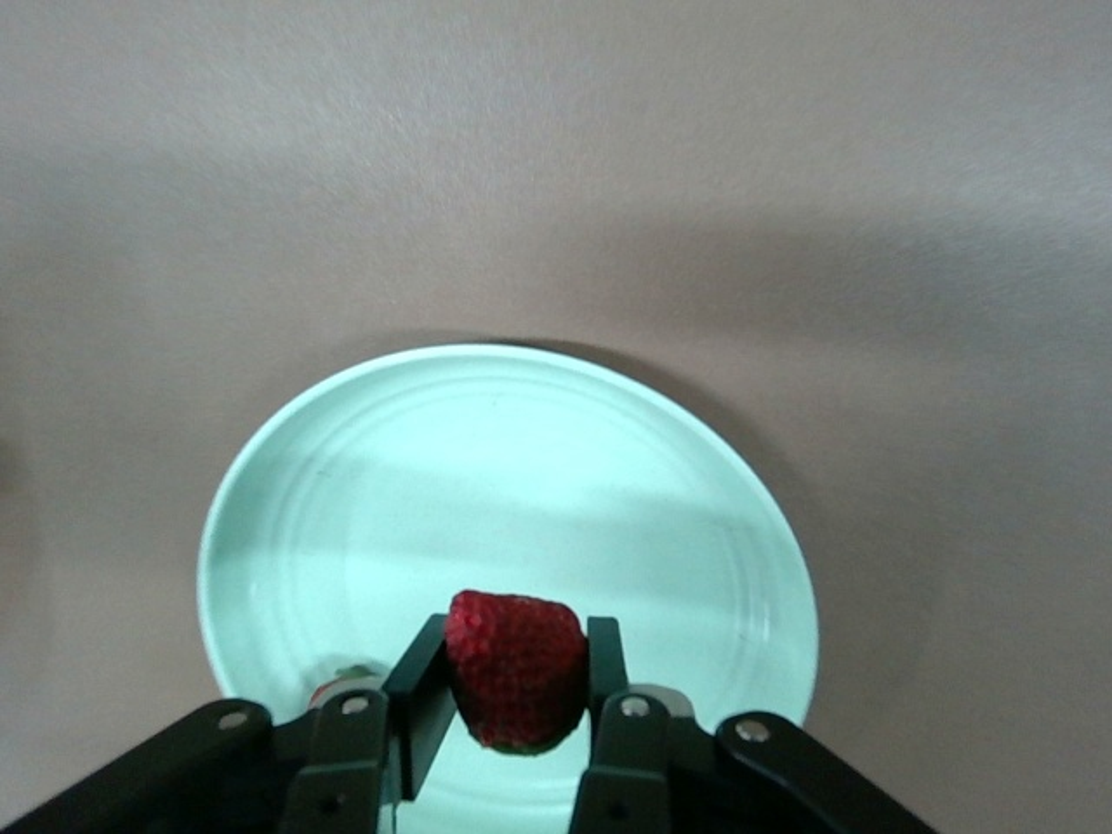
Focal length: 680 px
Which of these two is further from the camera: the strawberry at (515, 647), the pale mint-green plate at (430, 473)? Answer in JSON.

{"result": "pale mint-green plate"}

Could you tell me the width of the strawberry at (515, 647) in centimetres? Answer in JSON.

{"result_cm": 2.6}

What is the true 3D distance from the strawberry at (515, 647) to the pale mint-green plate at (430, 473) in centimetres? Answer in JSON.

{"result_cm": 10.4}

